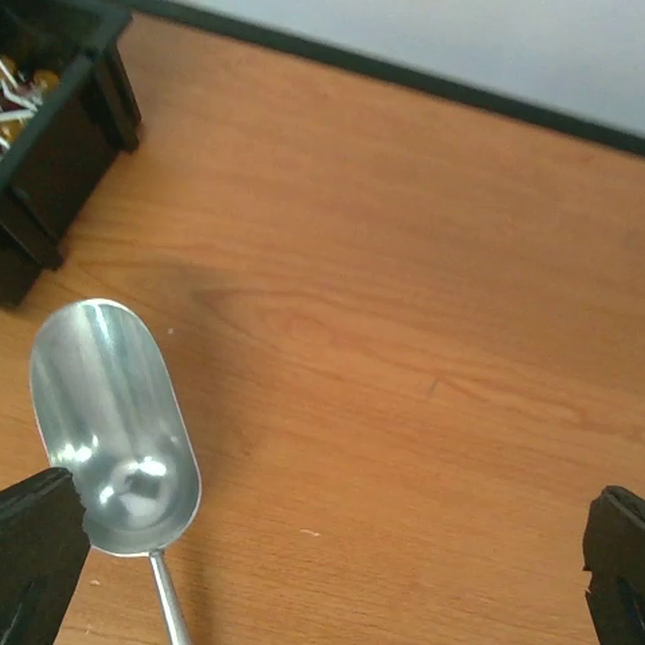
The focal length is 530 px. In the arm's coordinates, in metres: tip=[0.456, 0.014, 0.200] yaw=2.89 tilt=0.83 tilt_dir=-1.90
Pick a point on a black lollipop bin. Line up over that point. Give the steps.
Black lollipop bin: pixel (14, 222)
Going straight down, the gripper lands at: (305, 521)
Gap right in the picture ≈ -0.148 m
Gap up in the picture ≈ 0.131 m
Picture right, in the arm's axes = (cos(yaw), sin(yaw)) = (cos(2.89), sin(2.89)) = (-0.969, 0.249)
Picture up, in the arm's axes = (-sin(yaw), cos(yaw)) = (-0.249, -0.969)
Move = gap right × picture right + gap up × picture up = -0.148 × (-0.969, 0.249) + 0.131 × (-0.249, -0.969) = (0.111, -0.164) m
Target = tip + move = (0.456, 0.014) + (0.111, -0.164) = (0.567, -0.150) m
Length of the move = √(0.111² + (-0.164)²) = 0.198 m
Already lined up (within 0.02 m)? 0.198 ≥ 0.02, so no
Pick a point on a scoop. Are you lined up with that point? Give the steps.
Scoop: pixel (109, 419)
Going straight down, the gripper lands at: (305, 521)
Gap right in the picture ≈ -0.093 m
Gap up in the picture ≈ 0.041 m
Picture right, in the arm's axes = (cos(yaw), sin(yaw)) = (cos(2.89), sin(2.89)) = (-0.969, 0.249)
Picture up, in the arm's axes = (-sin(yaw), cos(yaw)) = (-0.249, -0.969)
Move = gap right × picture right + gap up × picture up = -0.093 × (-0.969, 0.249) + 0.041 × (-0.249, -0.969) = (0.080, -0.063) m
Target = tip + move = (0.456, 0.014) + (0.080, -0.063) = (0.536, -0.049) m
Length of the move = √(0.080² + (-0.063)²) = 0.102 m
Lined up (within 0.02 m)? 0.102 ≥ 0.02, so no
